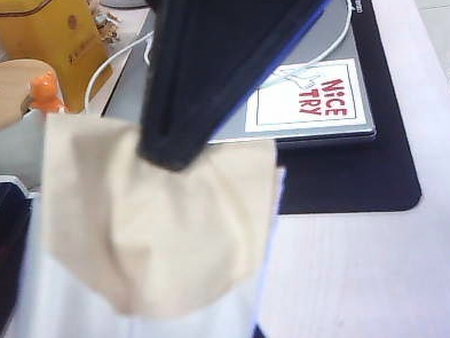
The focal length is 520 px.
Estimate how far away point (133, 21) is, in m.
0.661
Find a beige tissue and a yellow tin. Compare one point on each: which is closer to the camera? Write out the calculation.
Beige tissue: pixel (162, 241), depth ≈ 9.5 cm
Yellow tin: pixel (37, 12), depth ≈ 46.4 cm
Depths: 9.5 < 46.4
Closer to the camera: beige tissue
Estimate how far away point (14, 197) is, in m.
0.376
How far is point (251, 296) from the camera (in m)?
0.089
